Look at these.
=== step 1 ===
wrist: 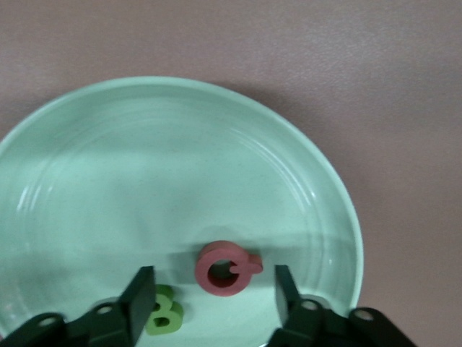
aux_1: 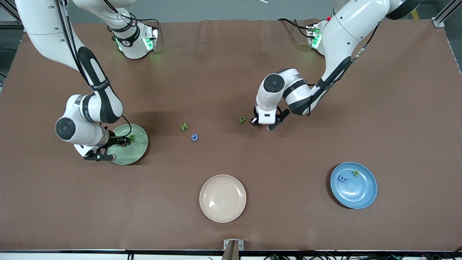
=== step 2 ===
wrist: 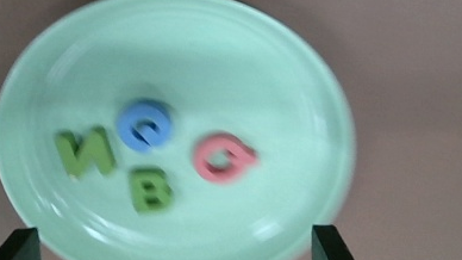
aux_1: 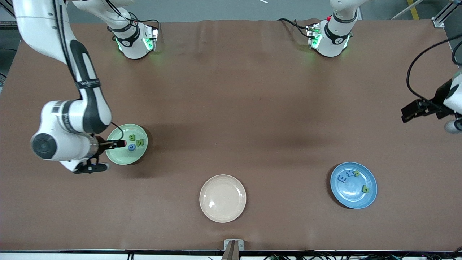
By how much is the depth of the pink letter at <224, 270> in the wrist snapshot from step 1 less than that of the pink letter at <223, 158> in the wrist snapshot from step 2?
0.118 m.
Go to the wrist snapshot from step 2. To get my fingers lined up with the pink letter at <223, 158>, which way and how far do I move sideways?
Right by 0.022 m.
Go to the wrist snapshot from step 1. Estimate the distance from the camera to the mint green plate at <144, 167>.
Roughly 0.148 m.
